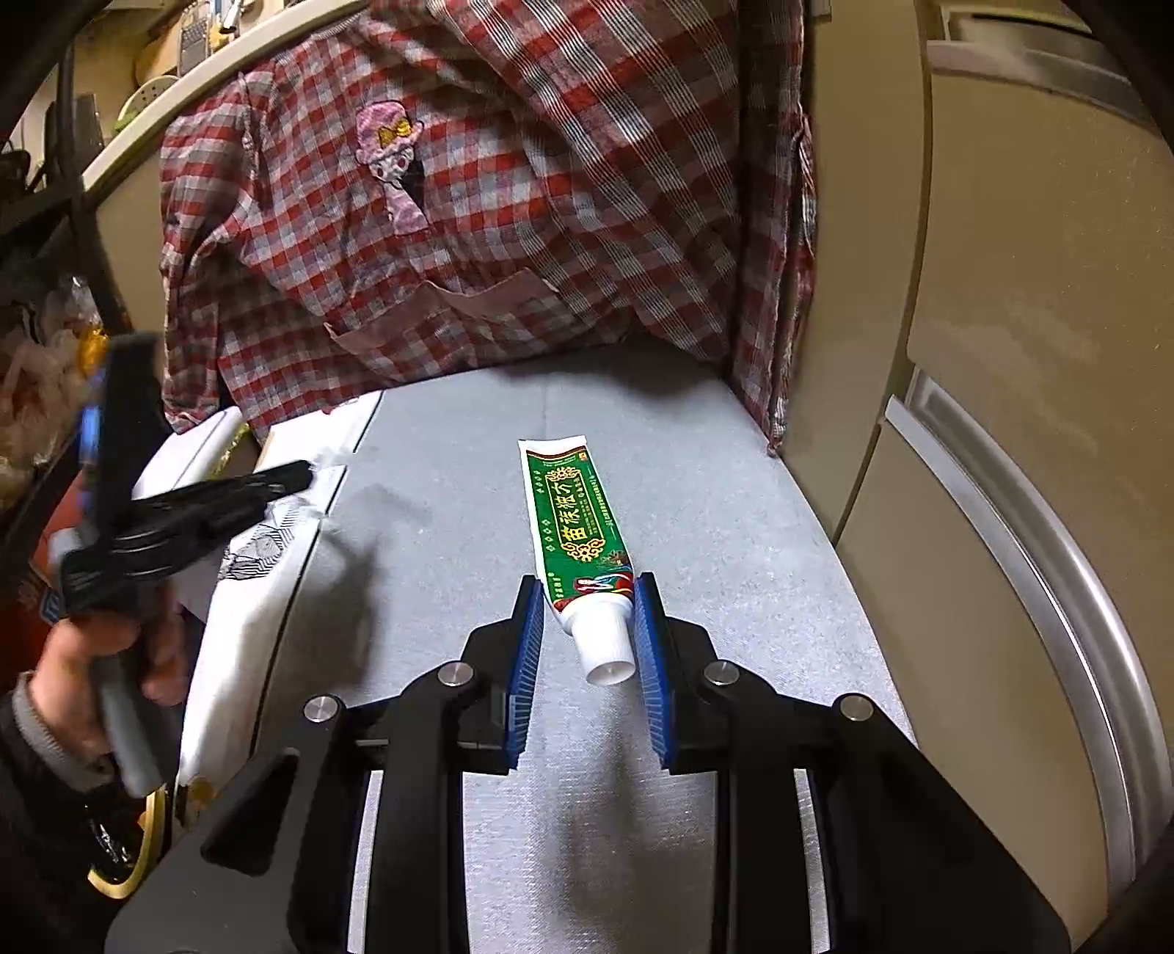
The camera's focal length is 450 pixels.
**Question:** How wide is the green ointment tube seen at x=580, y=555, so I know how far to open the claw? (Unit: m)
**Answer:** ~0.028 m

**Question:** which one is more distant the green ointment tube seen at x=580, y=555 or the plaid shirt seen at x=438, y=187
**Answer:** The plaid shirt

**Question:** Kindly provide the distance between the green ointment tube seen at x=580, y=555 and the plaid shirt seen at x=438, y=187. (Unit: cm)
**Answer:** ~36.1 cm

